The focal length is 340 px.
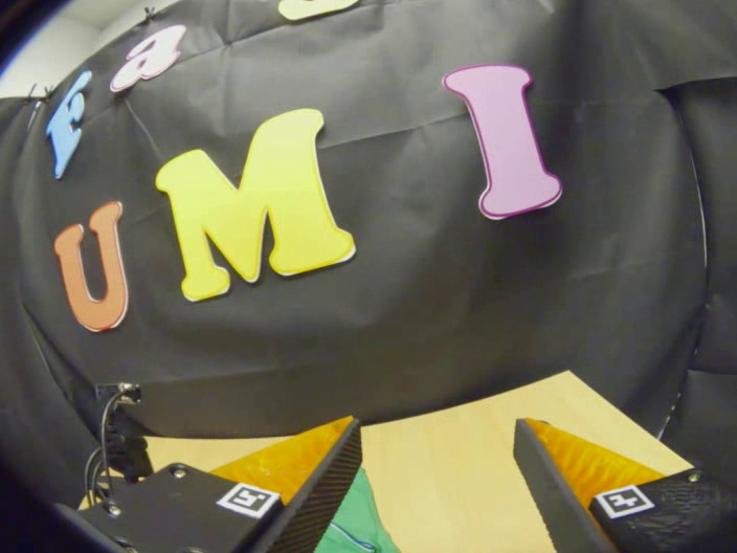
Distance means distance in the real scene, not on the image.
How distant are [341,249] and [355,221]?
57mm

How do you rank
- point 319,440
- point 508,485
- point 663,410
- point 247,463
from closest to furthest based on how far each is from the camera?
point 247,463 < point 319,440 < point 508,485 < point 663,410

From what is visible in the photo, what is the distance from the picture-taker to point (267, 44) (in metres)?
0.54

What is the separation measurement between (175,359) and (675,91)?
50.92 inches

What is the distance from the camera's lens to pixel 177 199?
0.56 meters

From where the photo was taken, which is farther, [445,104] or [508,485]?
[445,104]

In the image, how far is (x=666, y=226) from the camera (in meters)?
0.47

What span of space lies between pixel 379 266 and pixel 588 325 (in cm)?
41.6

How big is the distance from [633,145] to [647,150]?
38 mm

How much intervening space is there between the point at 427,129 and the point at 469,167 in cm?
10.6

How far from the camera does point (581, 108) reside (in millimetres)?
464

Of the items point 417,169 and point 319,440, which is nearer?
point 319,440

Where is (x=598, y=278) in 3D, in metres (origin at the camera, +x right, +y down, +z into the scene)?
(0.418, 0.004, 0.513)

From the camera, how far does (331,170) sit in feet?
1.78

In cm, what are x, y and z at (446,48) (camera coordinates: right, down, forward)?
(12.3, -50.9, 50.4)

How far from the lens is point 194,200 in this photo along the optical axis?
22.13 inches

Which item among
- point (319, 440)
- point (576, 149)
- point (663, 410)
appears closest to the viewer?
point (319, 440)

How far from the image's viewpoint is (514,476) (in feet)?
1.17

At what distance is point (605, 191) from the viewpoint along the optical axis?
484 mm

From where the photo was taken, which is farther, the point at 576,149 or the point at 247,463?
the point at 576,149

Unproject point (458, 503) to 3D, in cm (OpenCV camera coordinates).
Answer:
(9.9, 34.6, 34.1)

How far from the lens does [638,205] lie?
47.6cm

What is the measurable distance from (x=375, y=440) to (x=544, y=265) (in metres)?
0.47
